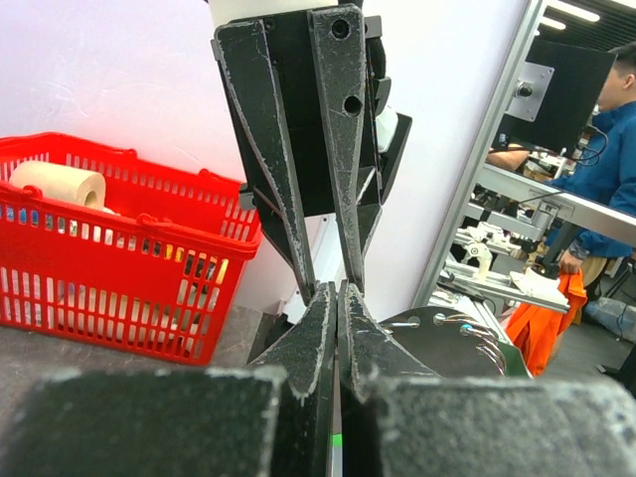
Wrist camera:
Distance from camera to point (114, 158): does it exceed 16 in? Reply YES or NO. YES.
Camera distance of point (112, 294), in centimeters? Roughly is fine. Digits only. 64
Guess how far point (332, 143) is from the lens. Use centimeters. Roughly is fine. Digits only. 18
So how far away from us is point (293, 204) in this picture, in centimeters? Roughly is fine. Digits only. 18
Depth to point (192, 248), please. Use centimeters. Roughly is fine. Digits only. 59
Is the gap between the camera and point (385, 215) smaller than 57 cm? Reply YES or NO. NO.
